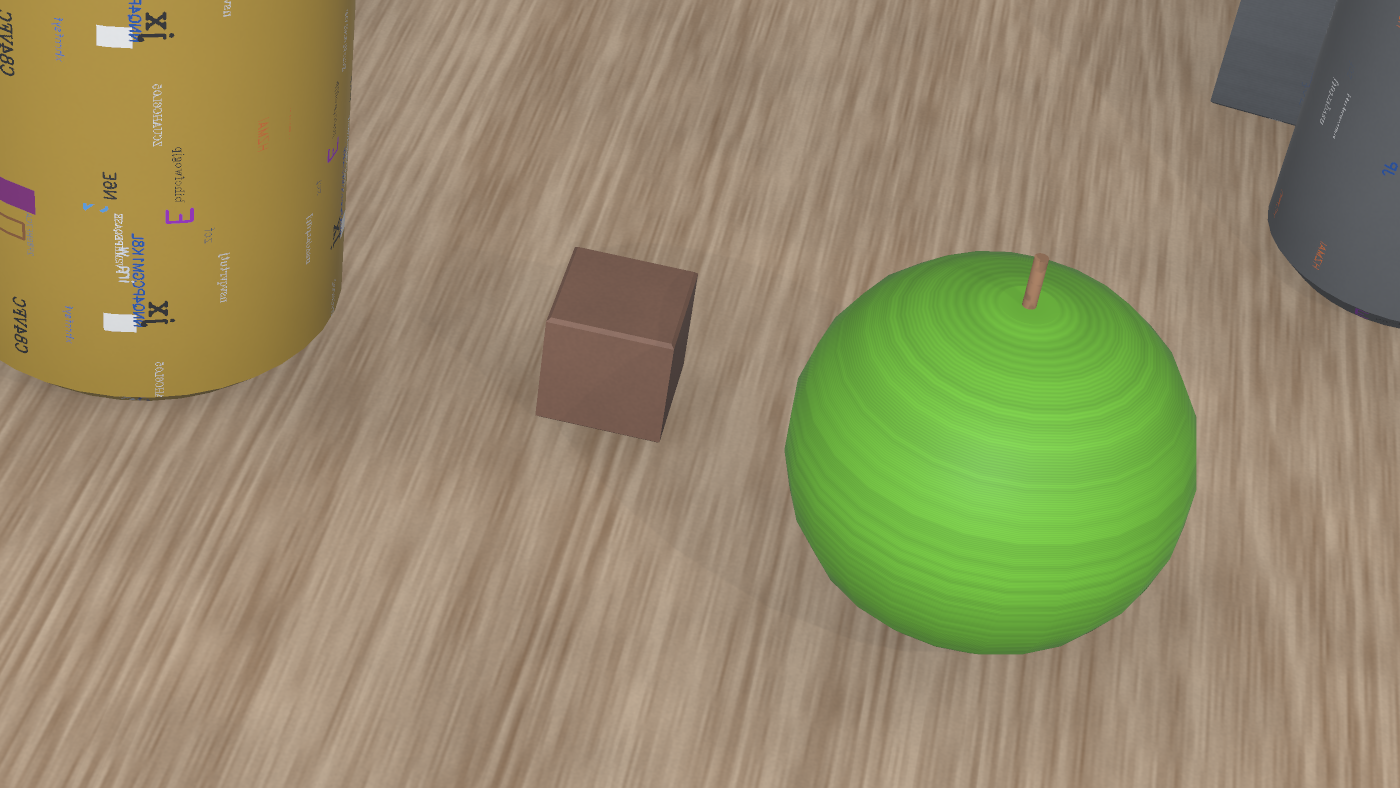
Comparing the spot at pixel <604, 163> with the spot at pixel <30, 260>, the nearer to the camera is the spot at pixel <30, 260>.
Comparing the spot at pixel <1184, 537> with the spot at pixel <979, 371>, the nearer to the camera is the spot at pixel <979, 371>.
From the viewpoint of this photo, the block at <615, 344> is 49.3 cm away.
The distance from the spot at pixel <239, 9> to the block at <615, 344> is 9.8 cm.
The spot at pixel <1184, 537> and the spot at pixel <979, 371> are 9.2 cm apart.
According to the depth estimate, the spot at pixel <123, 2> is 43.4 cm from the camera.
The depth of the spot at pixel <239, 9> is 44.2 cm.
